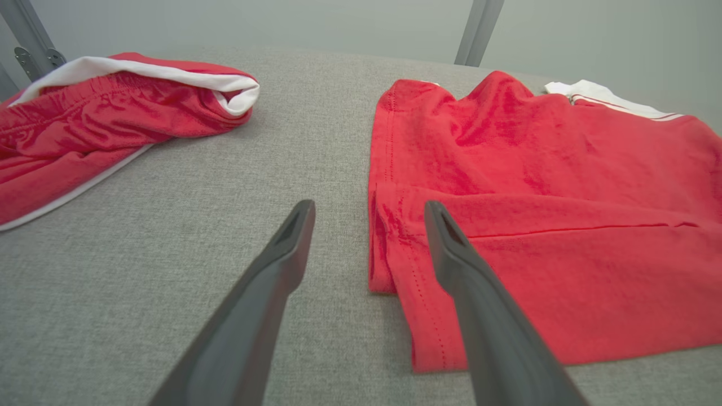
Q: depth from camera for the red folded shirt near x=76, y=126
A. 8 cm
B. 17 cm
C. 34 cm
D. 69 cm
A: B.
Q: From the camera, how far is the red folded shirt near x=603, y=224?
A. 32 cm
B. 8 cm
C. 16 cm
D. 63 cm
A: C.
